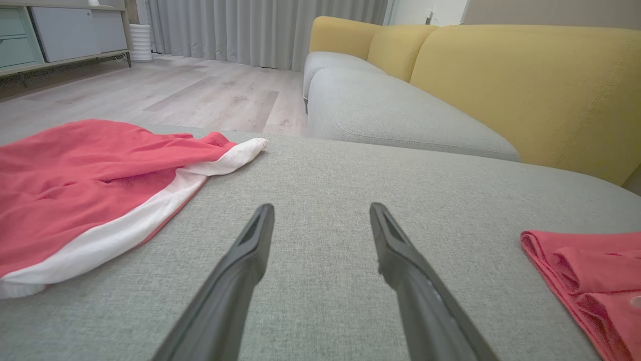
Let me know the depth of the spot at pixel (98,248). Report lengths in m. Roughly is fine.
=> about 0.16 m
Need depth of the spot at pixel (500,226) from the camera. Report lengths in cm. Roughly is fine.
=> about 25 cm
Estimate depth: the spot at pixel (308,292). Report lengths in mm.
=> about 170 mm
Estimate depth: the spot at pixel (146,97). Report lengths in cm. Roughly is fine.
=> about 163 cm
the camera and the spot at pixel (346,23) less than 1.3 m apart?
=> no
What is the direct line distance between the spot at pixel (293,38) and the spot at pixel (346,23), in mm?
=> about 1043 mm
